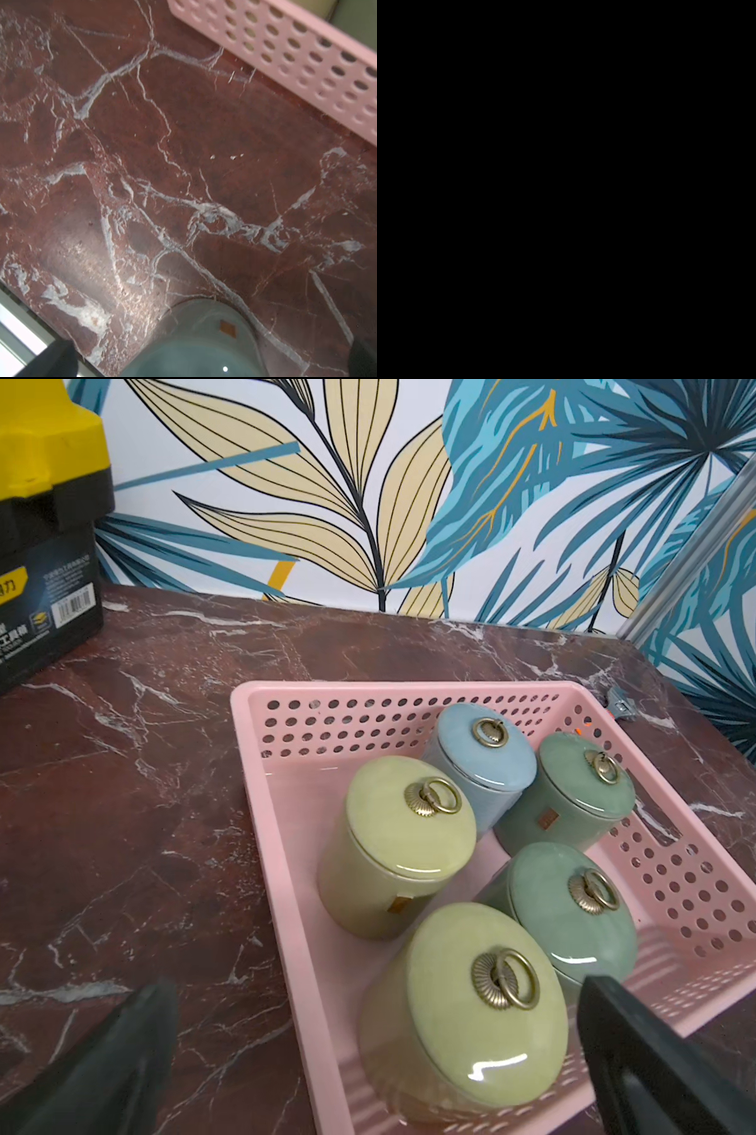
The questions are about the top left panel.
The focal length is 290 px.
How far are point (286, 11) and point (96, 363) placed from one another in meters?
0.235

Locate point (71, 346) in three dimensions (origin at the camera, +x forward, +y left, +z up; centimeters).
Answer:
(9.7, 3.7, -4.8)

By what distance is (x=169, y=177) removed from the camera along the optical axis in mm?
220

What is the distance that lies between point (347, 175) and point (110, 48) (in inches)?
8.12

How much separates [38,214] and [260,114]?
182 millimetres

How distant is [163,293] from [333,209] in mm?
134

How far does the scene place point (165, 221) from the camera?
21.6 centimetres

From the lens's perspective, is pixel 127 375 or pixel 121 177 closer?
pixel 127 375

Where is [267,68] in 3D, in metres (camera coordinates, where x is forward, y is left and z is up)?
(0.204, -0.057, 0.080)

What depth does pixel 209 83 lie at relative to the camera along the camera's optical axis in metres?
0.225

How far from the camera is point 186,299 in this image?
207 millimetres

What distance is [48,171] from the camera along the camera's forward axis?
0.764 feet

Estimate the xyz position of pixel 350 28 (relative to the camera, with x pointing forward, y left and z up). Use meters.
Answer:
(0.169, -0.099, 0.091)

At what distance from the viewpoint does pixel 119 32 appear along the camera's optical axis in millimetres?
240

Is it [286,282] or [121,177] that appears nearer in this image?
[286,282]

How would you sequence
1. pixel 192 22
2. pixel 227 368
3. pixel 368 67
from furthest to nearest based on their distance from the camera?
pixel 192 22 > pixel 368 67 > pixel 227 368

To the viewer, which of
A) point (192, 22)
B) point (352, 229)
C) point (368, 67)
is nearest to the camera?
point (368, 67)

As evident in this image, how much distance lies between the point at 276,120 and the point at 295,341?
0.484ft

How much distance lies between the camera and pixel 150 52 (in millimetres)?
235

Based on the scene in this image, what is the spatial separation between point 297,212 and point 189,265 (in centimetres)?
8.6

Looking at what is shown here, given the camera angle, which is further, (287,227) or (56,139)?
(56,139)

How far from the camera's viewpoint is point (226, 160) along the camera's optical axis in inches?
8.51

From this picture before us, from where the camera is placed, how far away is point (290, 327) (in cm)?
19.6
